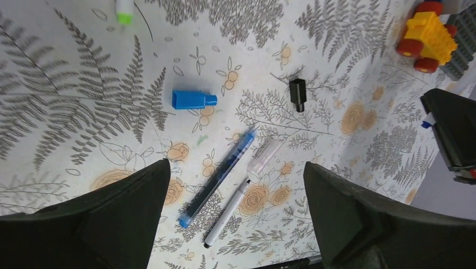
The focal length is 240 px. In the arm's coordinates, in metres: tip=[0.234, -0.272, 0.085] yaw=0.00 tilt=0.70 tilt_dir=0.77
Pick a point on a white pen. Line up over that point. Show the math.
White pen: at (237, 198)
Going straight down, the gripper lands at: (191, 129)
Gap right in the picture ≈ 0.043 m
Gap up in the picture ≈ -0.087 m
Picture right, in the arm's axes = (cos(yaw), sin(yaw)) = (cos(0.00), sin(0.00)) = (1.000, 0.000)
Picture up, in the arm's axes = (-sin(yaw), cos(yaw)) = (0.000, 1.000)
Move = gap right × picture right + gap up × picture up = 0.043 × (1.000, 0.000) + (-0.087) × (0.000, 1.000) = (0.043, -0.087) m
Goal = tip + move = (0.234, -0.272) + (0.043, -0.087) = (0.277, -0.359) m
Distance to move = √(0.043² + (-0.087)²) = 0.097 m
Lined up before the move (within 0.02 m)? 0.097 ≥ 0.02, so no
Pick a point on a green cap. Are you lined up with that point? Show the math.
Green cap: at (124, 18)
Going straight down, the gripper lands at: (191, 129)
Gap right in the picture ≈ -0.040 m
Gap up in the picture ≈ 0.085 m
Picture right, in the arm's axes = (cos(yaw), sin(yaw)) = (cos(0.00), sin(0.00)) = (1.000, 0.000)
Picture up, in the arm's axes = (-sin(yaw), cos(yaw)) = (0.000, 1.000)
Move = gap right × picture right + gap up × picture up = -0.040 × (1.000, 0.000) + 0.085 × (0.000, 1.000) = (-0.040, 0.085) m
Goal = tip + move = (0.234, -0.272) + (-0.040, 0.085) = (0.194, -0.187) m
Distance to move = √((-0.040)² + 0.085²) = 0.094 m
Lined up (within 0.02 m)? 0.094 ≥ 0.02, so no
